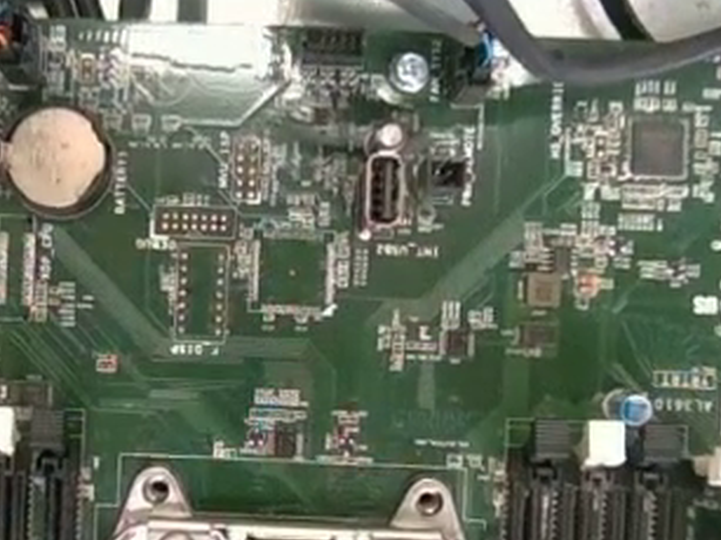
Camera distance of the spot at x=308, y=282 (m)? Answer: Roughly 0.192 m.
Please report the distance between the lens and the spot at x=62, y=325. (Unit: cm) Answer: I'd say 18.5 cm.
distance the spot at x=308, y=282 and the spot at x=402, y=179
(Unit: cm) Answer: About 2.9 cm.
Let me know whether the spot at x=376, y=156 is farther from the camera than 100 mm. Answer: yes
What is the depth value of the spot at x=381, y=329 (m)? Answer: I'd estimate 0.193 m.
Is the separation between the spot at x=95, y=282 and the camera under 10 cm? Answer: no
